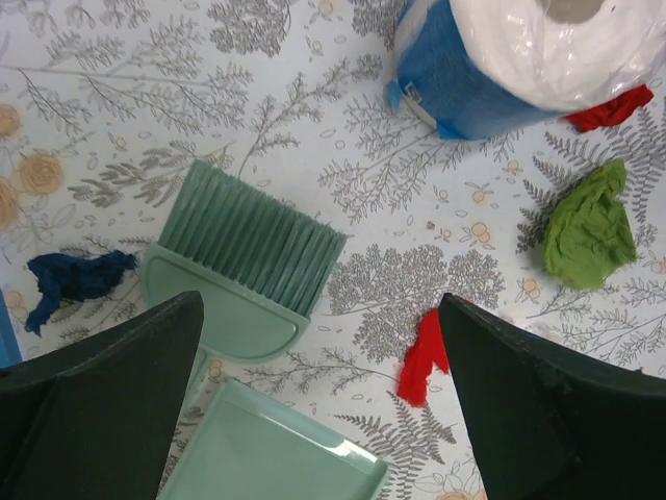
Input: Sweeping across the picture rightward, which of the dark blue scrap located at column 66, row 276 or the green scrap located at column 590, row 244 gets touched first?
A. the dark blue scrap B. the green scrap
Output: A
Input: If a tool sweeps the green hand brush located at column 260, row 259 leftward in the camera image, does the green hand brush located at column 260, row 259 get closer to the dark blue scrap located at column 66, row 276?
A. no B. yes
Output: B
Input: With the camera turned upside down around its lens axis, which side of the green scrap located at column 590, row 244 would the green hand brush located at column 260, row 259 be on, left or right?
A. right B. left
Output: A
